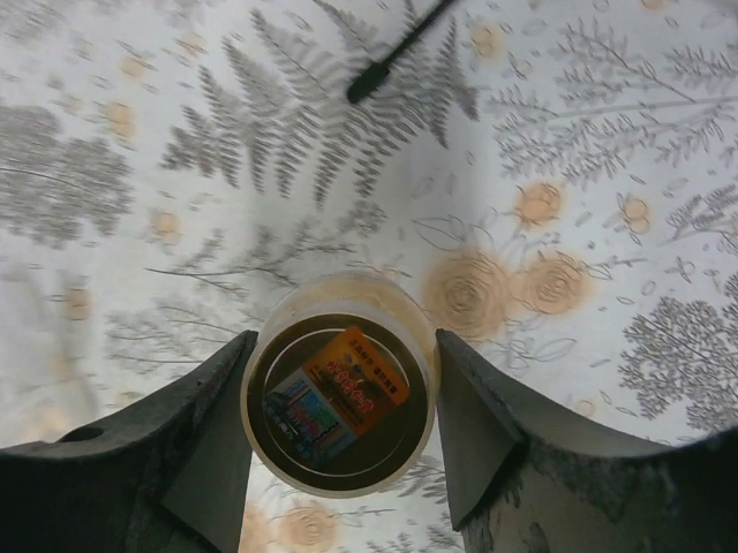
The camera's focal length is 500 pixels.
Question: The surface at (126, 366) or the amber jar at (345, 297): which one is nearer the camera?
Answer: amber jar at (345, 297)

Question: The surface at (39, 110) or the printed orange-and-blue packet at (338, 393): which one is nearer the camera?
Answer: printed orange-and-blue packet at (338, 393)

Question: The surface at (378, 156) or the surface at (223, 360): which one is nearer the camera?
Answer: surface at (223, 360)

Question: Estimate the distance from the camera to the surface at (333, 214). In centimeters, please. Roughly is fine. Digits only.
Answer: 24

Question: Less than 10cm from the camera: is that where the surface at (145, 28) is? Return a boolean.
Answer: False

